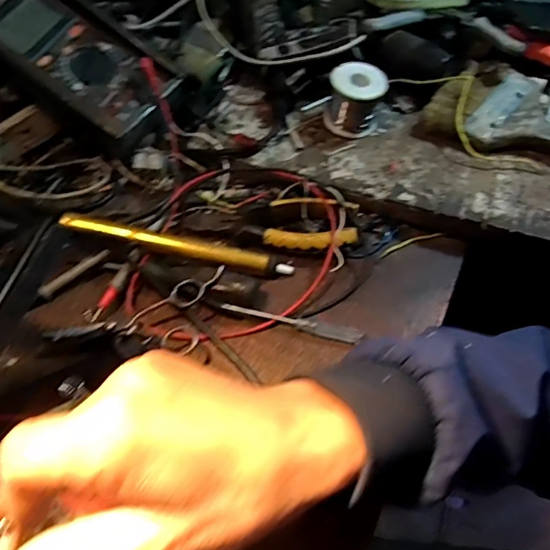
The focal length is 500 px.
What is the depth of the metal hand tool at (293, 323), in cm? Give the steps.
Edge pixels: (217, 307), (361, 338)
Physical size across the view ≈ 11.8 cm
Size in the image = √((361 − 217)² + (338 − 307)²) = 147 px
Depth = focal length × physical size ÷ size in the image = 500 × 11.8 ÷ 147 = 40.1 cm
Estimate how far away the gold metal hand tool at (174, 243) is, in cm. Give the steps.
Edge pixels: (59, 218), (294, 272)
Physical size across the view ≈ 20.5 cm
Size in the image = √((294 − 59)² + (272 − 218)²) = 241 px
Depth = focal length × physical size ÷ size in the image = 500 × 20.5 ÷ 241 = 42.5 cm
